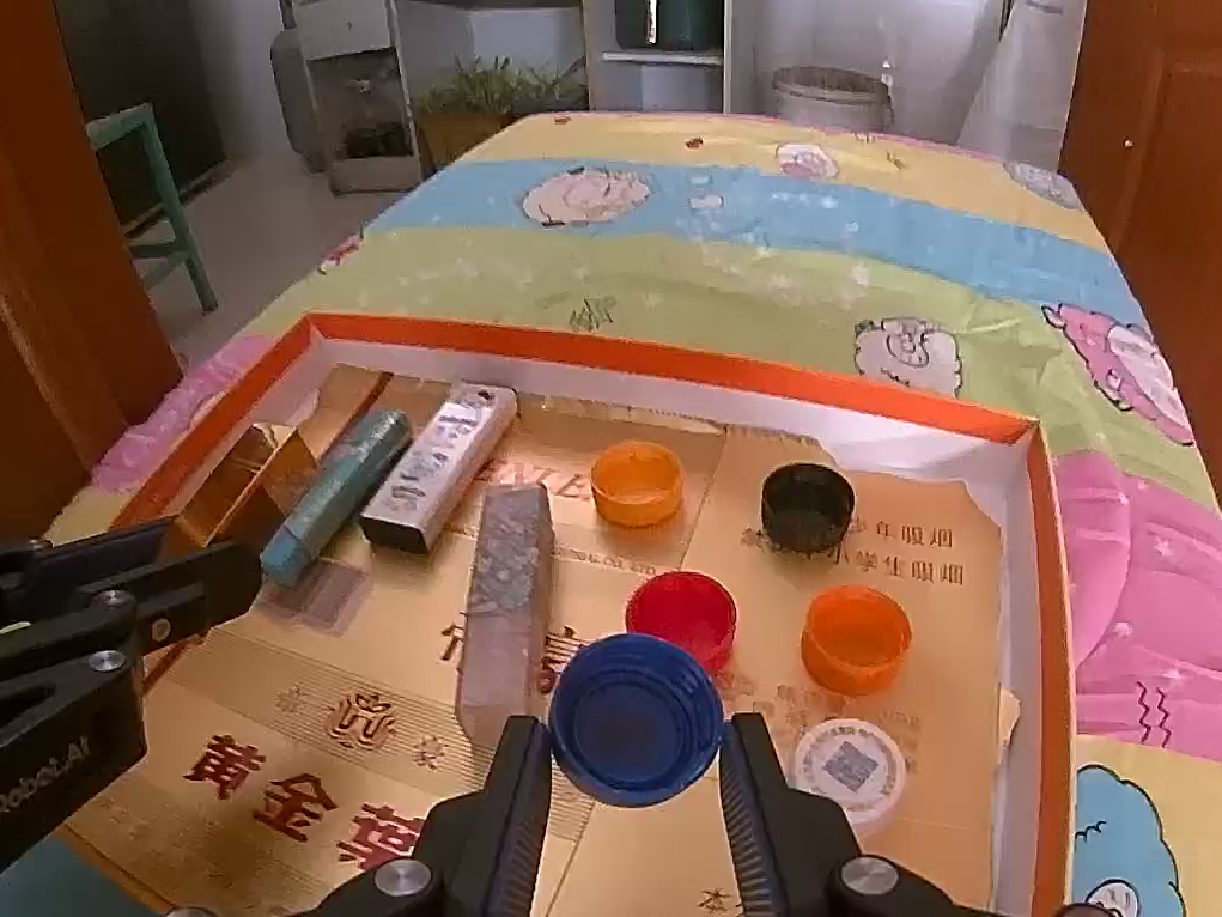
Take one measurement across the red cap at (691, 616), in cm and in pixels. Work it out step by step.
Real size ~ 3.1 cm
Edge pixels: (638, 587), (735, 640)
Size in pixels = sqrt((735 - 638)**2 + (640 - 587)**2) = 111 px
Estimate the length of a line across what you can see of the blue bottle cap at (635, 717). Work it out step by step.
Real size ~ 3.1 cm
Edge pixels: (621, 634), (651, 806)
Size in pixels = sqrt((651 - 621)**2 + (806 - 634)**2) = 175 px
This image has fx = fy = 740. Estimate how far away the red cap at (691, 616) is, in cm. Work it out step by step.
Depth = focal length * real size / size in pixels = 740 * 3.1 / 111 = 20.7 cm
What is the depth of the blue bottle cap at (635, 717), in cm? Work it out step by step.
Depth = focal length * real size / size in pixels = 740 * 3.1 / 175 = 13.1 cm
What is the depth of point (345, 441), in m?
0.262
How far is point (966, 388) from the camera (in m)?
0.291
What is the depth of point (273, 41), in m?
1.860
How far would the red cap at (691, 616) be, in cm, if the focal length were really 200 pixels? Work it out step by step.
Depth = focal length * real size / size in pixels = 200 * 3.1 / 111 = 5.6 cm
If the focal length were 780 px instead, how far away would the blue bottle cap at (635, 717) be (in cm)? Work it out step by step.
Depth = focal length * real size / size in pixels = 780 * 3.1 / 175 = 13.8 cm
